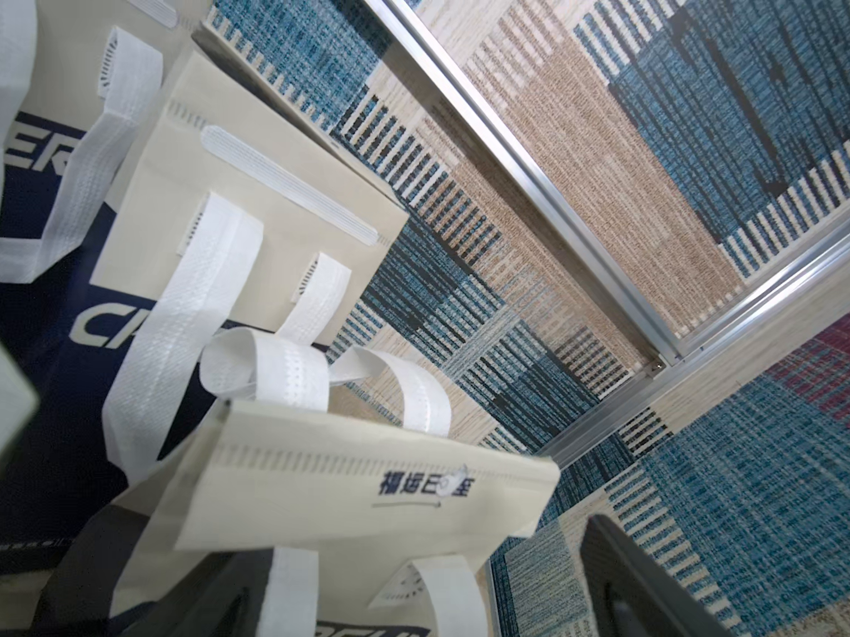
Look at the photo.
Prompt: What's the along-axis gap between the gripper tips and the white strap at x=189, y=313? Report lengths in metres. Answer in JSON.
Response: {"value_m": 0.075}

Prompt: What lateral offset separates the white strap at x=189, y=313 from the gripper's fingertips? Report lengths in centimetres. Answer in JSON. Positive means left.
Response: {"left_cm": 9.7}

